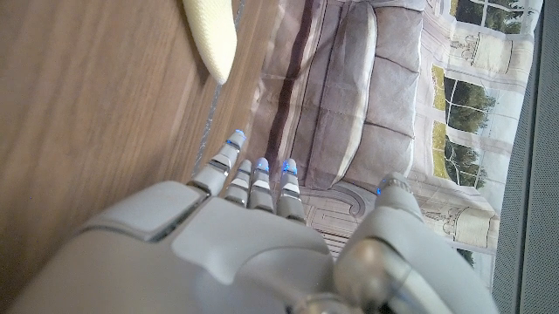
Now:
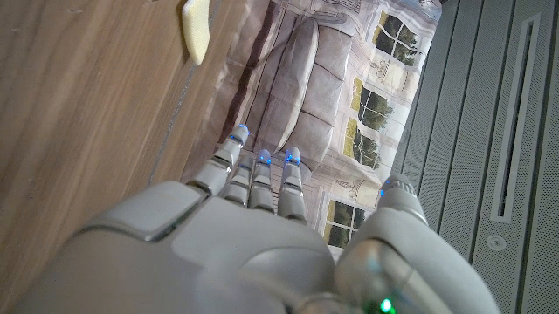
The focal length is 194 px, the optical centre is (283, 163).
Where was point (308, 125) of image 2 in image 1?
[378, 140]
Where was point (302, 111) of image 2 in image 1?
[367, 123]
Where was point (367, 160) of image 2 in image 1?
[466, 178]
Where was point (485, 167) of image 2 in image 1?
out of view
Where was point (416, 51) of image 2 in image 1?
[521, 11]
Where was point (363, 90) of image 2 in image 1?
[446, 80]
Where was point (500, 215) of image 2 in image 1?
out of view
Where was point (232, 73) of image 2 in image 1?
[270, 90]
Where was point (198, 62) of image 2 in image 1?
[222, 80]
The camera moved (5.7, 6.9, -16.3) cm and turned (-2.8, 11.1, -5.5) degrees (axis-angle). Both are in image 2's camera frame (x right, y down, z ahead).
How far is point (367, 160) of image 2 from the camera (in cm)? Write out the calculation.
Match in image 1: (466, 178)
Lens distortion: small
Without the rotation = (466, 178) rotated by (2.8, -11.1, 5.5) degrees = (403, 180)
Parallax in x = 403 - 367 = 36 px
Pixels from centre = 403 - 283 = 120 px
Depth = (focal length · move right - pixels from centre · move ahead) / parallax = (194 · 5.7 - 120 · (-16.3)) / 36 = (1105.8 - (-1956)) / 36 = 3061.8 / 36 = 85.1 cm
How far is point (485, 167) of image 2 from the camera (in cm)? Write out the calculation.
Match in image 1: out of view, so can't triangulate
Depth ≈ 117.5 cm
